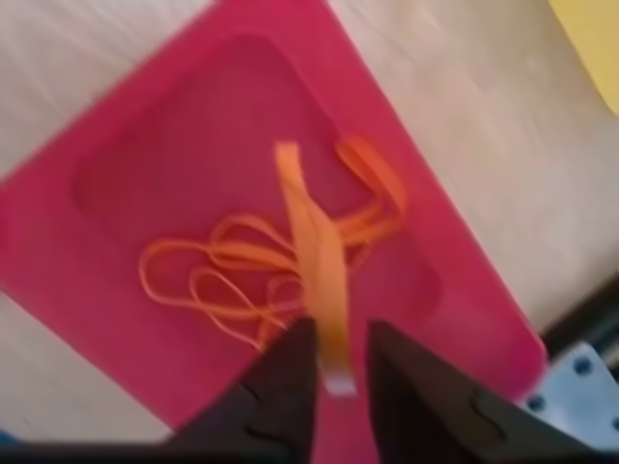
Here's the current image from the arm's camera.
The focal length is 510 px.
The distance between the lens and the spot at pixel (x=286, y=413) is 65mm.
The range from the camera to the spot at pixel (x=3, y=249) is 155mm.
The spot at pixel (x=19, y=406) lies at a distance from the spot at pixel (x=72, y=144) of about 129mm.
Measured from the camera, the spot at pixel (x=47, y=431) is 238mm away.
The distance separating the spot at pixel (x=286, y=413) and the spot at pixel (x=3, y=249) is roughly 131mm.
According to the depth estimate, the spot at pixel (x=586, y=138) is 250mm from the camera.
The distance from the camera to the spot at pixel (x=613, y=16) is 194mm.
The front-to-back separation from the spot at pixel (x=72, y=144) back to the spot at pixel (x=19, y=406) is 32mm.
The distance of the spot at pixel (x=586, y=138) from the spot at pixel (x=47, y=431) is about 298mm.
